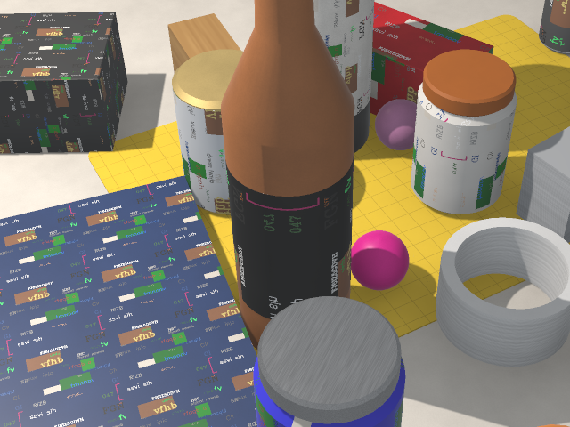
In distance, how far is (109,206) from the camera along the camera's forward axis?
0.72m

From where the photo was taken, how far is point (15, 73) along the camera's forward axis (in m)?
0.76

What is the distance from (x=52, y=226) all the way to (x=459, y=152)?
0.30 m

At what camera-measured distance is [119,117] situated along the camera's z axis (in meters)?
0.83

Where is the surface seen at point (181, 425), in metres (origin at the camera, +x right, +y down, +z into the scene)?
(-0.063, 0.129, 0.574)

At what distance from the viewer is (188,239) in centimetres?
69.0

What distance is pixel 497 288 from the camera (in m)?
0.68

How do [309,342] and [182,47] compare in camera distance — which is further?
[182,47]

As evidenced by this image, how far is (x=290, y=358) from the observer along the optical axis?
1.492ft

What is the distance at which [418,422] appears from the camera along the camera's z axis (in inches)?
23.56

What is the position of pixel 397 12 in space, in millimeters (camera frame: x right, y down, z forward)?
(99, -177, 829)

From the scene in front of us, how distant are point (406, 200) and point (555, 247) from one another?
0.14m

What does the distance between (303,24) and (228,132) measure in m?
0.08

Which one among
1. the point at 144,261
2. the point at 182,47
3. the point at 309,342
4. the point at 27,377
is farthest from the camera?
the point at 182,47

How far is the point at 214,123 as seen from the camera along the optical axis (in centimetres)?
67.6

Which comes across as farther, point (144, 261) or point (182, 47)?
point (182, 47)

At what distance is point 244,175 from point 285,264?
68mm
